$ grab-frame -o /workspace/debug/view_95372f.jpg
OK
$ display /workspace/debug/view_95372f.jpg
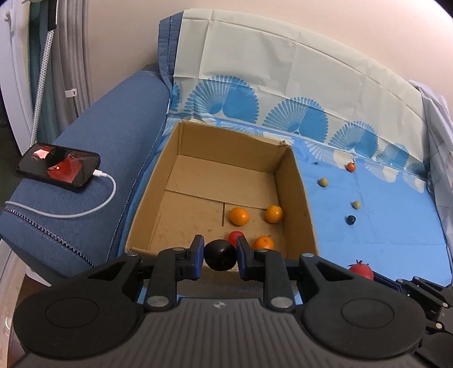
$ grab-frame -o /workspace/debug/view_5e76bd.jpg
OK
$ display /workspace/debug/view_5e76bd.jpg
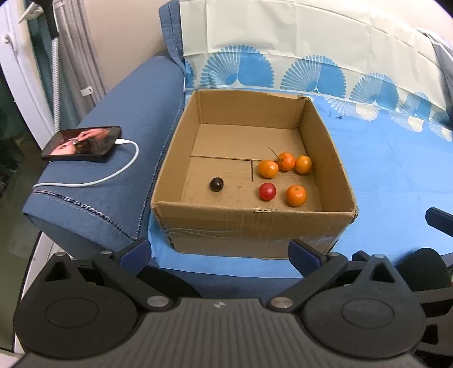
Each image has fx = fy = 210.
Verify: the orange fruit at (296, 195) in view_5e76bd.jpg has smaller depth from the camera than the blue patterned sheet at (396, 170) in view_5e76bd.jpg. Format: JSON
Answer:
{"result": true}
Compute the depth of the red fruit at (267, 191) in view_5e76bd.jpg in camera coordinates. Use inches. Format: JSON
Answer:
{"result_in": 14.4}
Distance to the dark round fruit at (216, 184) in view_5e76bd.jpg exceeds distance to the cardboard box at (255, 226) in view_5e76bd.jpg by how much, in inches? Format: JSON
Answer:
{"result_in": 4.5}
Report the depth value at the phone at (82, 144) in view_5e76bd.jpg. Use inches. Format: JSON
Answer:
{"result_in": 11.4}
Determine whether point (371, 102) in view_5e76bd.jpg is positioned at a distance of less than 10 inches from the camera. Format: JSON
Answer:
{"result": false}
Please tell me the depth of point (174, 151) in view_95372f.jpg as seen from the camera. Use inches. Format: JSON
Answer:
{"result_in": 19.4}
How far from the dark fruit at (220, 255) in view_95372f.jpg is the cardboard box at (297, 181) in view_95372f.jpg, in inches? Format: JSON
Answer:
{"result_in": 13.3}
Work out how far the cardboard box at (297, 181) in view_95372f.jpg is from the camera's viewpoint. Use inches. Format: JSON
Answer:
{"result_in": 16.6}
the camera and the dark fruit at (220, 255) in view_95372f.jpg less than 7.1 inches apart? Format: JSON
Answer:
{"result": true}
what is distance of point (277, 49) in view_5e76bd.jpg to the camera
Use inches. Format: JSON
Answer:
{"result_in": 23.3}
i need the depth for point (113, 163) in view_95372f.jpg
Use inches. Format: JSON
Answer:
{"result_in": 13.2}
